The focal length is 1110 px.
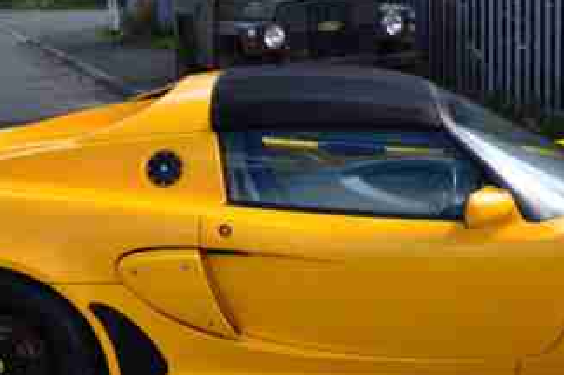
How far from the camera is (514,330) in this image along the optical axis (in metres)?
3.82

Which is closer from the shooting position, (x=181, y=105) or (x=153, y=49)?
(x=181, y=105)

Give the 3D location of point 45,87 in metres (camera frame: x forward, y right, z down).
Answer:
(17.02, -3.51, -1.47)

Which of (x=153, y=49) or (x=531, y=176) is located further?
(x=153, y=49)

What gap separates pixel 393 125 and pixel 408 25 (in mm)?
7267

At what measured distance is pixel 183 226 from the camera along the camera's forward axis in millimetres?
3859

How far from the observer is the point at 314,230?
3.84 meters

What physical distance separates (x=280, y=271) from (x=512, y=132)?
1189 millimetres

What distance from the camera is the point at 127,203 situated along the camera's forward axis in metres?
3.94

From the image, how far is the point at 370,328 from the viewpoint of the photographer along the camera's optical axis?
12.7ft

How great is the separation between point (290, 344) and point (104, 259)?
71cm

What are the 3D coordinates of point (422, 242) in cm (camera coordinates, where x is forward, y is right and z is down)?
(379, 48, 19)

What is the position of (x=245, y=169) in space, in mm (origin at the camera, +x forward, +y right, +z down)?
(3989, -128, -63)

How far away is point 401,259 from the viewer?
12.4 ft

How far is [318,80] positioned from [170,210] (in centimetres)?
80

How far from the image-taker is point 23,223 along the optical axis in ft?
12.9

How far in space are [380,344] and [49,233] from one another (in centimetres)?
122

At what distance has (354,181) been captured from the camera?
3.97m

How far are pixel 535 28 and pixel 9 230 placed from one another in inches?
296

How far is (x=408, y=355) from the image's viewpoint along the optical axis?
389 cm
